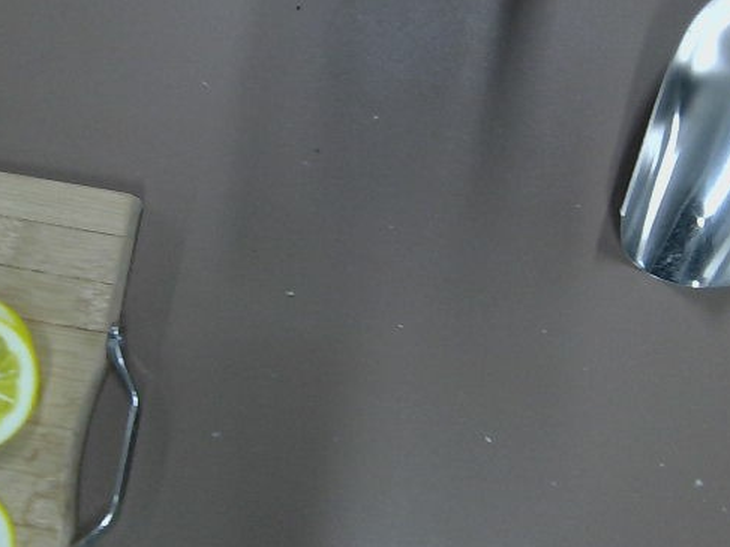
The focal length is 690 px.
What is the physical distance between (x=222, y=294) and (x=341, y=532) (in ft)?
0.42

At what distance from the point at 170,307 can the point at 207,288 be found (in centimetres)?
2.0

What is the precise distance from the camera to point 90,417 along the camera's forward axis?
0.33 meters

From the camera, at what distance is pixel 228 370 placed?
33.5 centimetres

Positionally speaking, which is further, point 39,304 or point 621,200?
point 621,200

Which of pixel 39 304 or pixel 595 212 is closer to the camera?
pixel 39 304

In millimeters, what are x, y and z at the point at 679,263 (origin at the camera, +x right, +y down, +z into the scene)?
(149, -5, 328)

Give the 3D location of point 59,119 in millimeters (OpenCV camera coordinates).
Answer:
(-151, -76, 341)

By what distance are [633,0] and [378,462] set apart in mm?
264

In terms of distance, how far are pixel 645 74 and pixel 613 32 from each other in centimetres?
2.7

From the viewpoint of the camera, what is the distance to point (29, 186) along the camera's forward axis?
324 millimetres

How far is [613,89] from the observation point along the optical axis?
0.35m

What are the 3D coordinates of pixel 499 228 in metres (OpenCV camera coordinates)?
(0.066, -0.022, 0.341)

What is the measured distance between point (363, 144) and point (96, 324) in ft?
0.50

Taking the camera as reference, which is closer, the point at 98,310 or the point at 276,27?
the point at 98,310

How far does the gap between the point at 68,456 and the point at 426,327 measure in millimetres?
175

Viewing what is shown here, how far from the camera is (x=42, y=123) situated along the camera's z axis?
34.1 cm

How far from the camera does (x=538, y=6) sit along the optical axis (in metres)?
0.35

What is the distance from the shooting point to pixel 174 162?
341 millimetres

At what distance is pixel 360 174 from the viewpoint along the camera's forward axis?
341 mm

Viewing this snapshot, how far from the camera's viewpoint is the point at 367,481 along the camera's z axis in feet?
1.09
